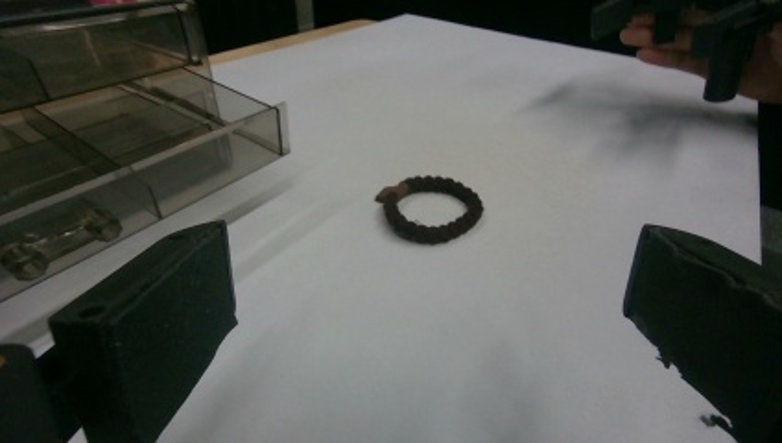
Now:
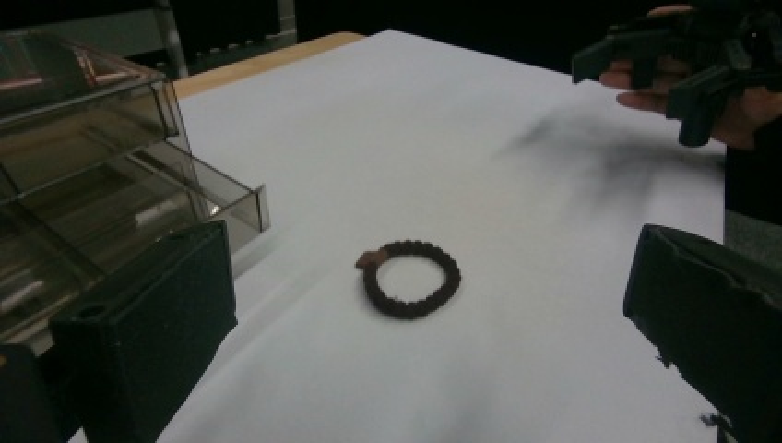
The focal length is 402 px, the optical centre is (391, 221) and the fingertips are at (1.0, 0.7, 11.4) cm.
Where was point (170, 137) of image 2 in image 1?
[193, 65]
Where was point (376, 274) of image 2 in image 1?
[397, 204]
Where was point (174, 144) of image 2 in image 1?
[196, 72]
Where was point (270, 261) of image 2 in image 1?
[288, 194]
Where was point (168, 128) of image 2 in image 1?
[192, 54]
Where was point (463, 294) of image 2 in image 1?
[486, 224]
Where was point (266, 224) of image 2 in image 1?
[286, 149]
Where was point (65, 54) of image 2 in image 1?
out of view
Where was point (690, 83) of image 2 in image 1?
[715, 19]
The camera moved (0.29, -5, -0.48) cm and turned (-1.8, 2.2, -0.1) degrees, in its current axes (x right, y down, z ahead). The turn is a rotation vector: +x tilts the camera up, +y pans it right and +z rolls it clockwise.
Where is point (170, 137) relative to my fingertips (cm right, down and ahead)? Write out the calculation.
In image 1: (193, 65)
Lens distortion: small
Corrected for the turn = (193, 65) rotated by (1.8, -2.2, 0.1) degrees = (171, 47)
Shift in y = 47 − 137 = -90 px
Pixels from centre = 47 − 221 = -174 px
Depth = (focal length × move down − pixels from centre × move ahead) / shift = (402 × (-5) − (-174) × (-0.48)) / (-90) = (-2010 − 83.52) / (-90) = -2093.52 / (-90) = 23.3 cm
Right of the camera ≈ -13.0 cm
Down from the camera ≈ -4.9 cm
Offset = (right, down, depth) − fingertips = (-13.0, -4.9, 23.3) − (1.0, 0.7, 11.4) = (-14.0, -5.6, 11.9) cm
Between the fingers? no
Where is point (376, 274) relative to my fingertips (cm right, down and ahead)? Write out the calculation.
In image 1: (397, 204)
Lens distortion: small
Corrected for the turn = (397, 204) rotated by (1.8, -2.2, 0.1) degrees = (382, 191)
Shift in y = 191 − 274 = -83 px
Pixels from centre = 191 − 221 = -30 px
Depth = (focal length × move down − pixels from centre × move ahead) / shift = (402 × (-5) − (-30) × (-0.48)) / (-83) = (-2010 − 14.4) / (-83) = -2024.4 / (-83) = 24.4 cm
Right of the camera = (x − centre x) × depth / focal length = (376 − 391) × 24.4 / 402 = -0.9 cm
Down from the camera = (y − centre y) × depth / focal length = (274 − 221) × 24.4 / 402 = 3.2 cm
Offset = (right, down, depth) − fingertips = (-0.9, 3.2, 24.4) − (1.0, 0.7, 11.4) = (-1.9, 2.5, 13.0) cm
Between the fingers? no
